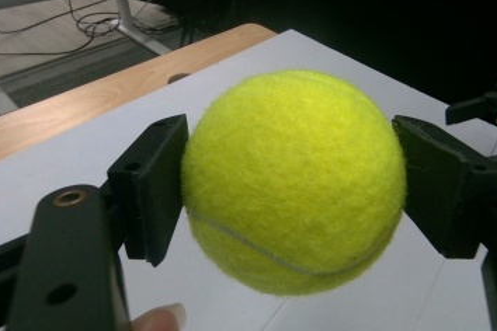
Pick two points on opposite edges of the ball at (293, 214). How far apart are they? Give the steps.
True size ≈ 5.3 cm
Endpoints: (293, 70), (293, 293)
Size in pixels = 293 - 70 = 223 px
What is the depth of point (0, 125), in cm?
36.8
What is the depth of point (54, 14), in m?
1.942
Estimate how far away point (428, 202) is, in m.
0.088
